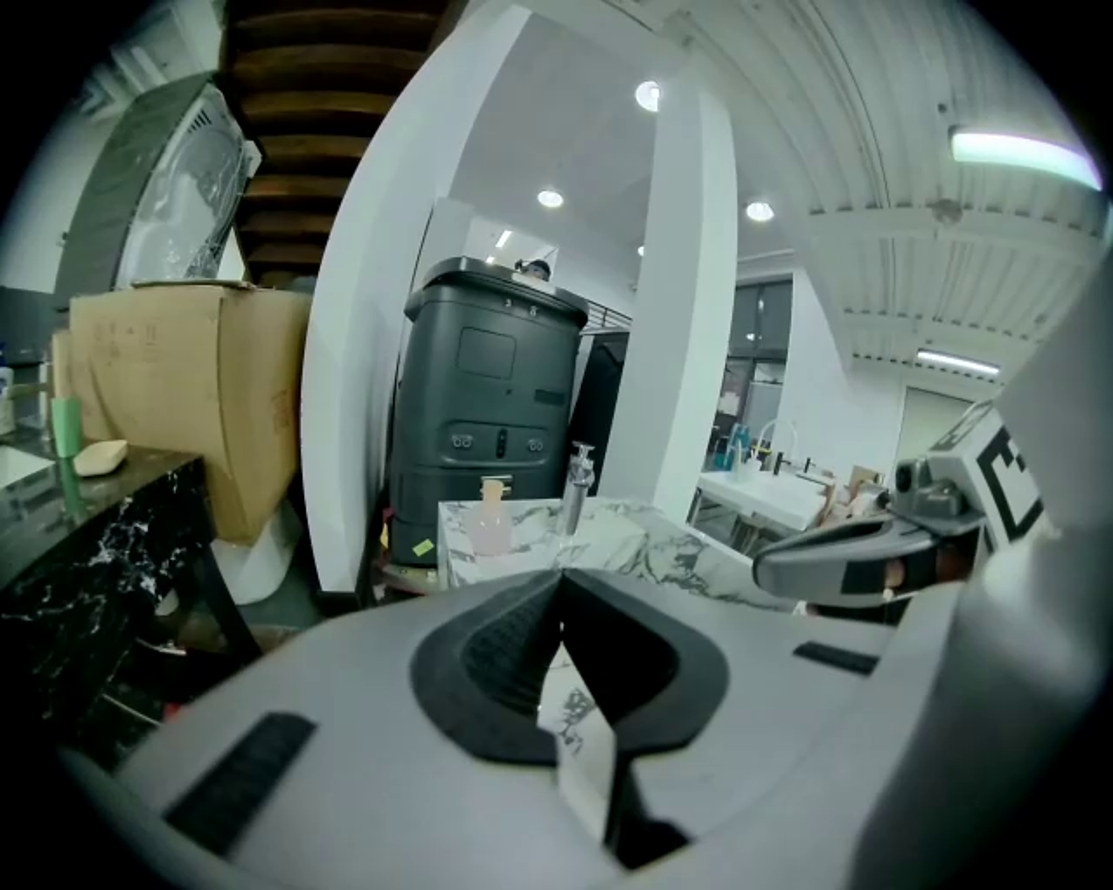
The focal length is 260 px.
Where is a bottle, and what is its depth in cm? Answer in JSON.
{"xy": [489, 524], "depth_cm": 37.3}
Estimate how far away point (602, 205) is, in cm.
396.2
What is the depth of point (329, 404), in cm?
45.0
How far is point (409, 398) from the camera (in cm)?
64.6
